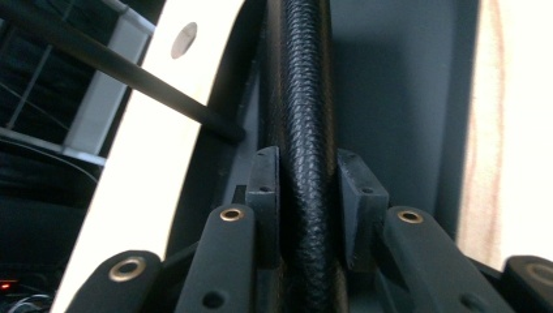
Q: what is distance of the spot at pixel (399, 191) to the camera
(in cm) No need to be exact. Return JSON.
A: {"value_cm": 13}
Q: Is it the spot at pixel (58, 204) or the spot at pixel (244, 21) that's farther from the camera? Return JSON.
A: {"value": "spot at pixel (58, 204)"}
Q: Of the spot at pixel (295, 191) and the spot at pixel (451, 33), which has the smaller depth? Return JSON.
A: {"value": "spot at pixel (295, 191)"}
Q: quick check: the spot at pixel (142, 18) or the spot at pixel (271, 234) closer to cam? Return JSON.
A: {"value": "spot at pixel (271, 234)"}
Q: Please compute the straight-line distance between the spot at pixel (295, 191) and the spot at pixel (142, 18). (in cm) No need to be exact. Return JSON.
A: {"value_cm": 164}
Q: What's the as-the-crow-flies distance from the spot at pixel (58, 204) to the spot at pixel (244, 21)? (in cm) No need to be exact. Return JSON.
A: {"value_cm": 133}
